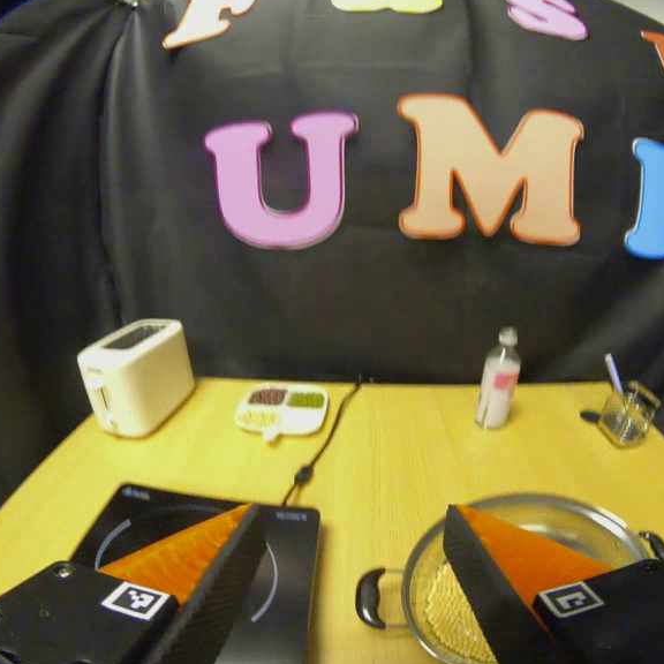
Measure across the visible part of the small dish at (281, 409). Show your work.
True span ≈ 16.2 cm
Opposite edges: (239, 410), (326, 415)
Span in the image = √((326 - 239)² + (415 - 410)²) = 87 px
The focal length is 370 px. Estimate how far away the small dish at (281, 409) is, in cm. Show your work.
Depth = focal length × true span / span in the image = 370 × 16.2 / 87 = 68.9 cm
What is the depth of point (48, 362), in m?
0.558
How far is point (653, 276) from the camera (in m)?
0.559
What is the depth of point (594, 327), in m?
0.669
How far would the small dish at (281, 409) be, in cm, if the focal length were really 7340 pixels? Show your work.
Depth = focal length × true span / span in the image = 7340 × 16.2 / 87 = 1366.8 cm
